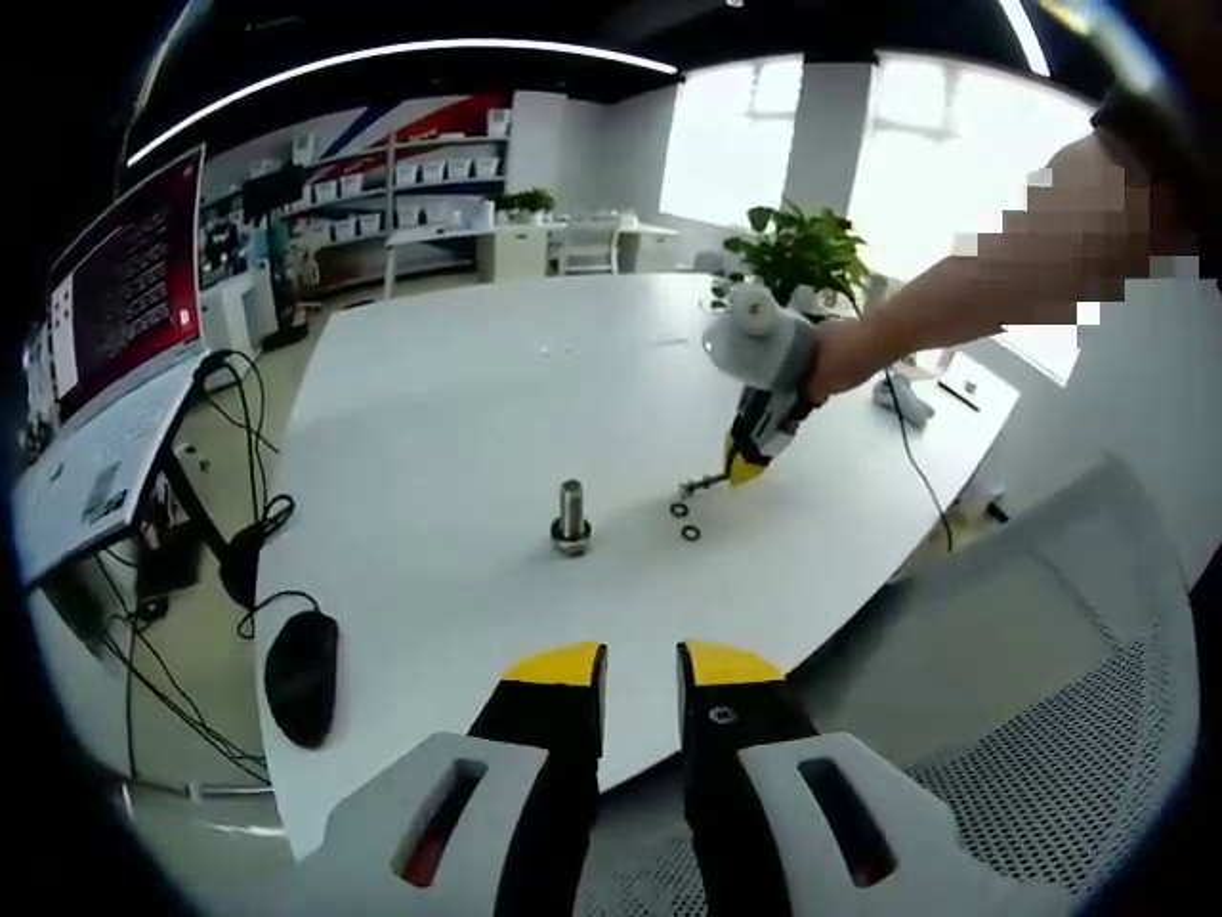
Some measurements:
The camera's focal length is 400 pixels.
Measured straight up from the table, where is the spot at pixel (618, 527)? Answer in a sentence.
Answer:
The spot at pixel (618, 527) is 0.0 cm above the table.
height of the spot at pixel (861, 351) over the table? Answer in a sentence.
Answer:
Measured up from the table, the spot at pixel (861, 351) is at 20.5 cm.
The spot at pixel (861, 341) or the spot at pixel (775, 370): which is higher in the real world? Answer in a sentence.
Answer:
Of the spot at pixel (861, 341) and the spot at pixel (775, 370), the spot at pixel (861, 341) is higher.
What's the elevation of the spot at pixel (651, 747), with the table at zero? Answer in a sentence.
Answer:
The spot at pixel (651, 747) is 0.0 cm above the table.
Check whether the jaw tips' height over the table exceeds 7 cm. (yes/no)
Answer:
yes
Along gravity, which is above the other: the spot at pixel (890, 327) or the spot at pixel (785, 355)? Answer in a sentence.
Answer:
The one that's higher is the spot at pixel (890, 327).
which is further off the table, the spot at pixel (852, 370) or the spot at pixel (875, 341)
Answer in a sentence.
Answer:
Of the spot at pixel (852, 370) and the spot at pixel (875, 341), the spot at pixel (875, 341) is higher.
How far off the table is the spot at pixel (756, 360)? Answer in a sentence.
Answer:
The spot at pixel (756, 360) is 17.9 cm above the table.
